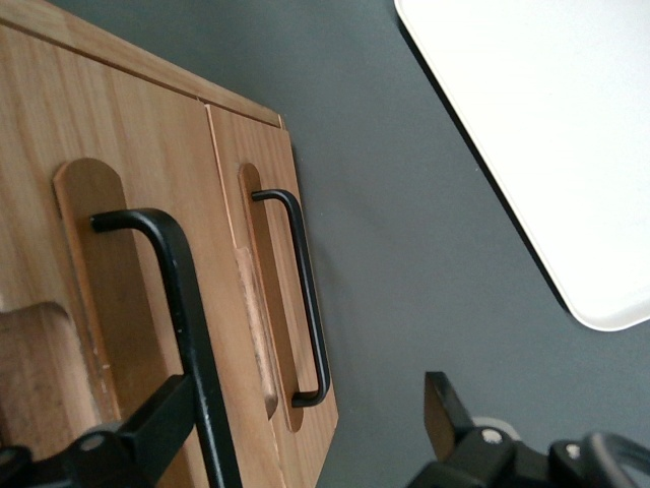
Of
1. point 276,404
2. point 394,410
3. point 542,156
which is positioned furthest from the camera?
point 394,410

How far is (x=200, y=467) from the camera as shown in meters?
0.182

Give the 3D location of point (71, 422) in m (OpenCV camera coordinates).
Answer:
(-0.089, 0.062, 0.134)

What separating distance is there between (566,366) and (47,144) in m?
0.442

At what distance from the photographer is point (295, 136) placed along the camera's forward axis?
1.329ft

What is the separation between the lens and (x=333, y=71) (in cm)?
38.4

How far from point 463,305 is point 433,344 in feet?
0.173

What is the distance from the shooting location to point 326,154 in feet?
1.313

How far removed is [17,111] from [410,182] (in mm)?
317

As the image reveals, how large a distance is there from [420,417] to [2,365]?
0.399 m

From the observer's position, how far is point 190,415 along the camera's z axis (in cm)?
13.7

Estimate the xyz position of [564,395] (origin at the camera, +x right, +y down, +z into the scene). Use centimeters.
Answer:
(23.5, 15.2, 38.8)

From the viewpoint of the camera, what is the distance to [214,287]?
0.228 m

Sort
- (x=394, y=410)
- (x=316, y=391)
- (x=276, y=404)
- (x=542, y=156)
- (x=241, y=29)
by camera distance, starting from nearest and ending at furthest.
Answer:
1. (x=276, y=404)
2. (x=316, y=391)
3. (x=542, y=156)
4. (x=241, y=29)
5. (x=394, y=410)

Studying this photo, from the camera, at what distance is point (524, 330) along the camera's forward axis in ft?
1.266

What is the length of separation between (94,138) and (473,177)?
0.317 meters

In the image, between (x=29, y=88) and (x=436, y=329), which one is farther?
(x=436, y=329)

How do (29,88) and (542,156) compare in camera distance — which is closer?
(29,88)

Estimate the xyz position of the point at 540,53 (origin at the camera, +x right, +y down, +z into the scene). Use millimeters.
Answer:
(186, -168, 341)

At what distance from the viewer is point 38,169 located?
0.130 metres

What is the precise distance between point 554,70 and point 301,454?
392 mm

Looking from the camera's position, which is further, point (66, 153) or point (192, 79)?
point (192, 79)

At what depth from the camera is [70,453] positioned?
94mm
